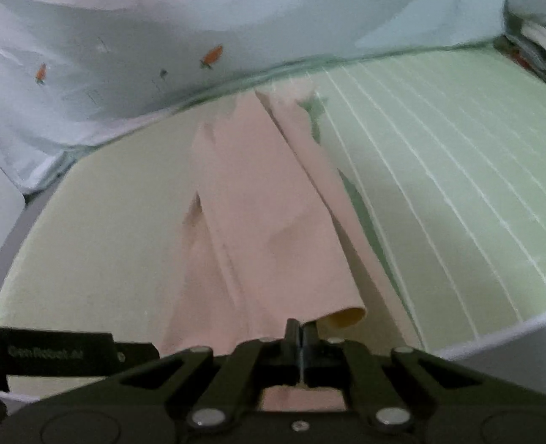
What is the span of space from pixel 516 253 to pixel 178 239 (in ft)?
1.098

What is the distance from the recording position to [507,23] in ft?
1.555

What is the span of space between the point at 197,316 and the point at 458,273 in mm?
215

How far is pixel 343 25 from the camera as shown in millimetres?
552

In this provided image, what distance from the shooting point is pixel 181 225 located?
1.197 ft

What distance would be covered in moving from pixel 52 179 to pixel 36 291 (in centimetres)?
48.5

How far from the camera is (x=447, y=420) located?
45mm

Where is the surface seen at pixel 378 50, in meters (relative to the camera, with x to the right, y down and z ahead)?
(0.218, -0.379, 0.597)

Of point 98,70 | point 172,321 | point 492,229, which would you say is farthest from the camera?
point 98,70

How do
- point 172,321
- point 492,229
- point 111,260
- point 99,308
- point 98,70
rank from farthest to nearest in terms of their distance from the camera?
point 98,70, point 111,260, point 99,308, point 172,321, point 492,229

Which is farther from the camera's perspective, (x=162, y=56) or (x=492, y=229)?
(x=162, y=56)

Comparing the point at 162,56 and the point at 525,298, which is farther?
the point at 162,56

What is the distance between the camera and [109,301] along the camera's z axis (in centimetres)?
31.5

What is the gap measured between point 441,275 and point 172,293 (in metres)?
0.239

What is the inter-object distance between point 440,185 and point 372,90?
269 mm

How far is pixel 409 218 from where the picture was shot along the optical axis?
26.5 centimetres

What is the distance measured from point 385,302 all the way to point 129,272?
0.275 meters

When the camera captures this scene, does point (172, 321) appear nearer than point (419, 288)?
No

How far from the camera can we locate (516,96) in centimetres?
37.5

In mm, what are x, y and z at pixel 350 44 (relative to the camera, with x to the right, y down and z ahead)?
(154, -382, 588)

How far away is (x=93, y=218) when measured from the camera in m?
0.470

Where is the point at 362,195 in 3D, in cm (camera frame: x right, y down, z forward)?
(8.8, -2.6, 30.4)

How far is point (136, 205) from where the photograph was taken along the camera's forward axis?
0.441 meters
